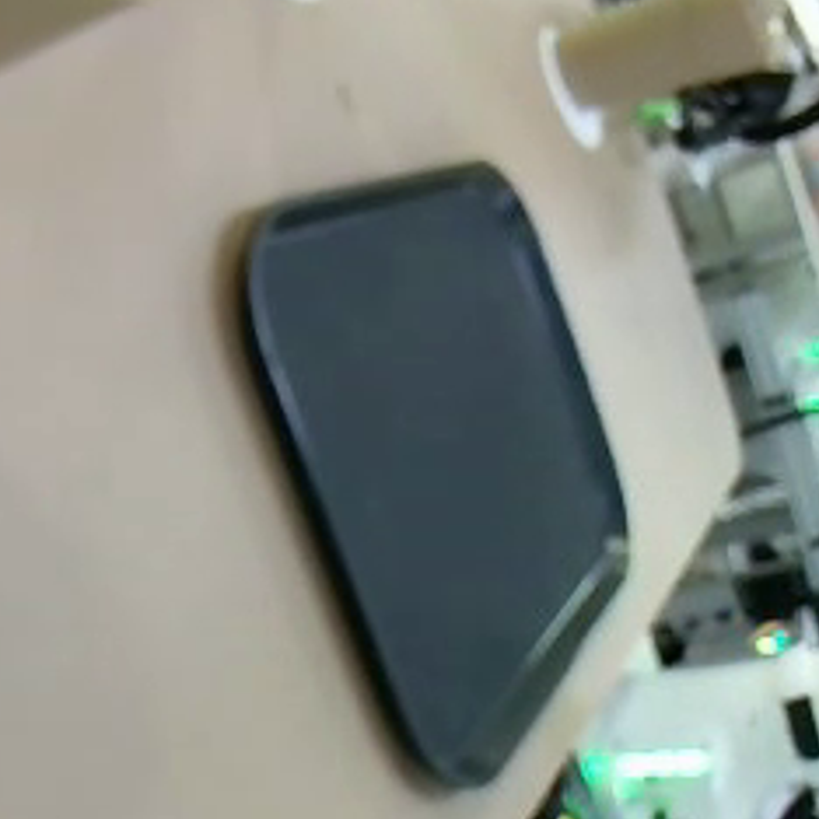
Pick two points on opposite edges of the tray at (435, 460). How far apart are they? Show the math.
True size: about 26.4 cm
Edges: (356, 190), (537, 712)
Size in the image = sqrt((537 - 356)^2 + (712 - 190)^2) = 552 px
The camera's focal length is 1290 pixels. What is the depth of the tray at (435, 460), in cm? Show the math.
Distance = focal length * true size / size in the image = 1290 * 26.4 / 552 = 61.7 cm
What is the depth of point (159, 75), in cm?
46.8
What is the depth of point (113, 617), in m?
0.393
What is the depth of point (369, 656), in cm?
51.9
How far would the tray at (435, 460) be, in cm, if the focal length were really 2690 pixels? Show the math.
Distance = focal length * true size / size in the image = 2690 * 26.4 / 552 = 128.7 cm
